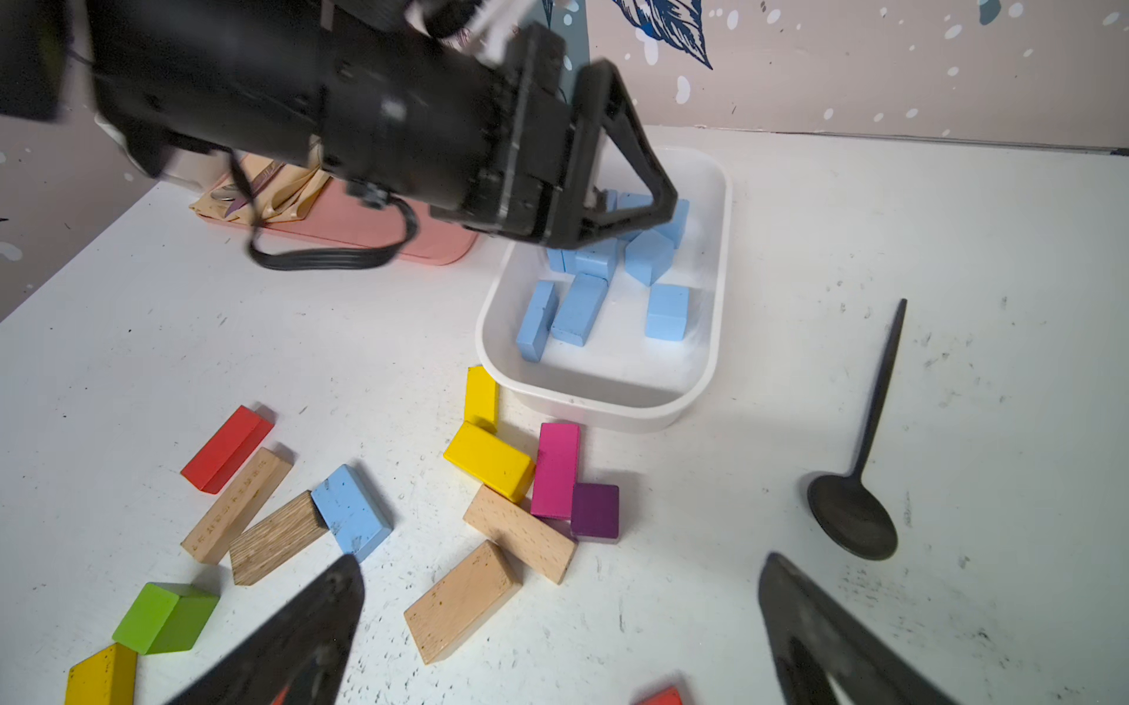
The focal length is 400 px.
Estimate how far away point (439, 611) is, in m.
0.227
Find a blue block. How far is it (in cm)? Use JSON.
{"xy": [354, 512], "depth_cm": 27.6}
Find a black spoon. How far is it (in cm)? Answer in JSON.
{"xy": [851, 518], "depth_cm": 23.8}
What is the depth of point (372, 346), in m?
0.366
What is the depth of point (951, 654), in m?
0.215
